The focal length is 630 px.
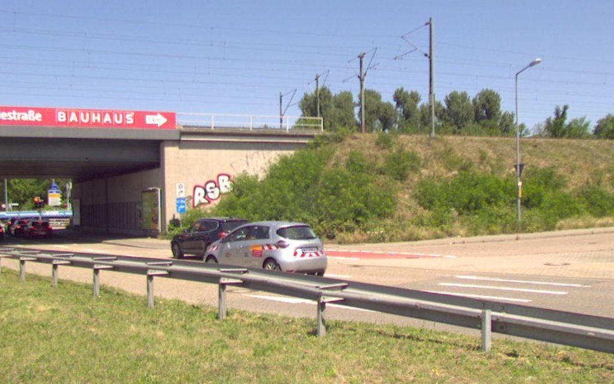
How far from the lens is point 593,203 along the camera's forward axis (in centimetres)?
4020

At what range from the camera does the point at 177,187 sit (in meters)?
38.5

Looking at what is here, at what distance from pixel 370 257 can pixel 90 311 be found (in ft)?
55.5

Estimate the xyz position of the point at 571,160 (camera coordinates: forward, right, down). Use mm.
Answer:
(48421, 19962, -2274)

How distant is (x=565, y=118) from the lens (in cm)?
6493

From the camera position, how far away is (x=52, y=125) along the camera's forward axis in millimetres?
36738

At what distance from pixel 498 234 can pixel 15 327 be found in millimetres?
28437

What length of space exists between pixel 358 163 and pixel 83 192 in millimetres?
32528

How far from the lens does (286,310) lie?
1076cm

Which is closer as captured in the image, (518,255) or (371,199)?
(518,255)

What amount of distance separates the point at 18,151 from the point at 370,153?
21904 mm

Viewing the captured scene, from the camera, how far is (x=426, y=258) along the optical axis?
24.6 m

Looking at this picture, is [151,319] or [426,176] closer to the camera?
[151,319]

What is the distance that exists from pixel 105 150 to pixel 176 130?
4.68 meters

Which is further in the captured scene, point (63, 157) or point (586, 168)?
point (586, 168)

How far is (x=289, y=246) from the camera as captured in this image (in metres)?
15.5

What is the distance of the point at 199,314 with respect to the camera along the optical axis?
31.1 feet

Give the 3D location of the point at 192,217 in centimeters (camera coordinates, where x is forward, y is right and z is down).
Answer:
(3835, -700, 149)

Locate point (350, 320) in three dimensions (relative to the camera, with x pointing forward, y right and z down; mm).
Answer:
(9832, 667, 1946)

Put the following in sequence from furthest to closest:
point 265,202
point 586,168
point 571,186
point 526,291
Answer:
point 586,168 → point 571,186 → point 265,202 → point 526,291

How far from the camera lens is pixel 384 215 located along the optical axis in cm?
3413

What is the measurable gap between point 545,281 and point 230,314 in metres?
9.38

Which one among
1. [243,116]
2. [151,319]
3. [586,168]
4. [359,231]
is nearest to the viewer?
[151,319]
